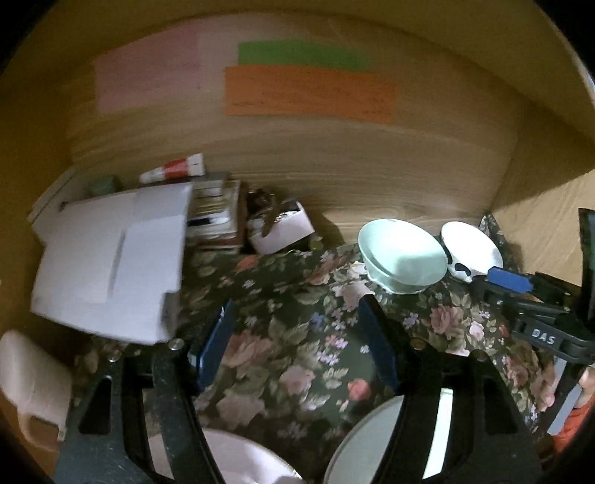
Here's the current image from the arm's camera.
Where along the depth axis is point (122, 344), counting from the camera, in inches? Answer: Approximately 8.0 inches.
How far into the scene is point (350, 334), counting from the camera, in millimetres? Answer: Approximately 253 millimetres.
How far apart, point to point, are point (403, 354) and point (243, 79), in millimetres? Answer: Approximately 274 millimetres.
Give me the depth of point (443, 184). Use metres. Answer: Approximately 0.330 metres.
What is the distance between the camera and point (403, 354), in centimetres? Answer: Approximately 6.7 centimetres.
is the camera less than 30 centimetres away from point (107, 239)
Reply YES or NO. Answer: YES.
